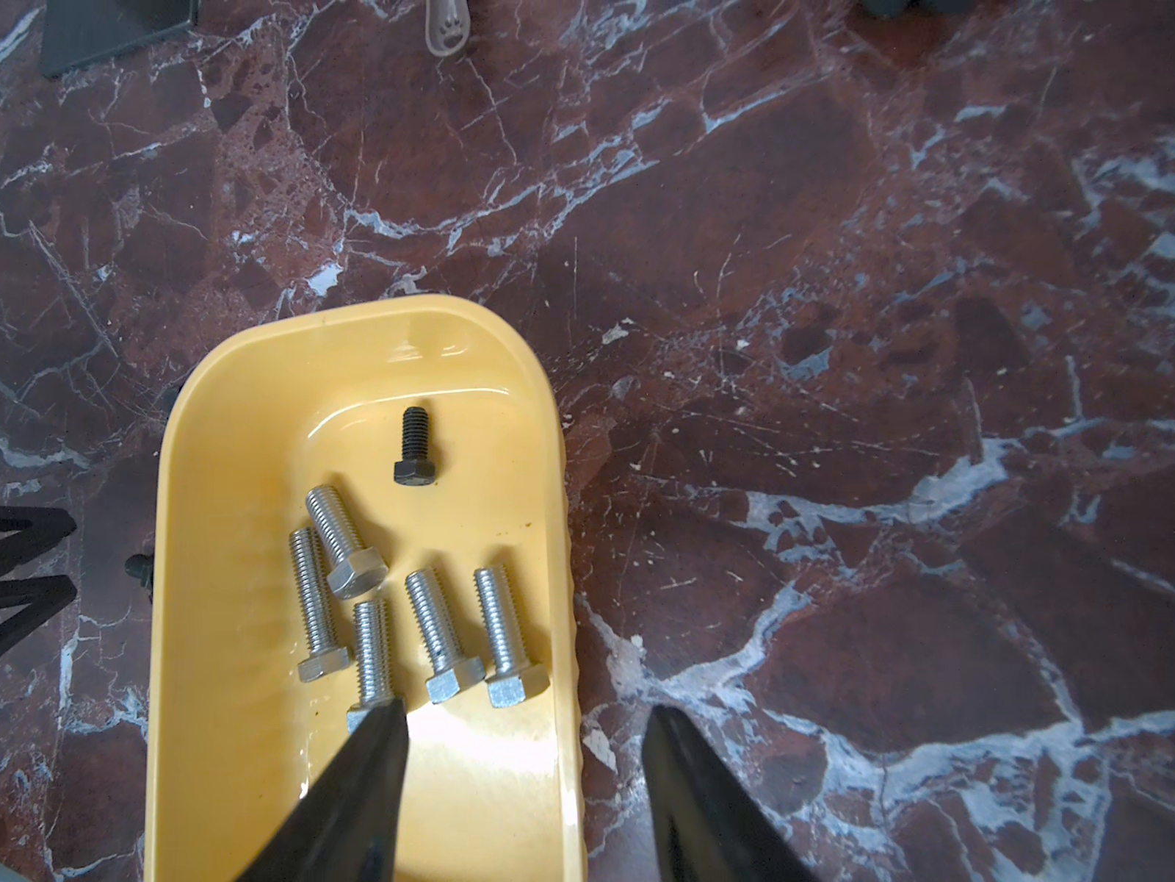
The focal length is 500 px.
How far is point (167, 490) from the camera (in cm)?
19.7
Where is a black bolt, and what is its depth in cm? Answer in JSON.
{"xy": [413, 472], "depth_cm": 21.8}
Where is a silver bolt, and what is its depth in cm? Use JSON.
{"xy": [359, 567], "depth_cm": 21.6}
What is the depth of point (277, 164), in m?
0.283
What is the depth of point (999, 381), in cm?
17.4
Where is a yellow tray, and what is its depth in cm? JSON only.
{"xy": [286, 417], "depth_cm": 23.9}
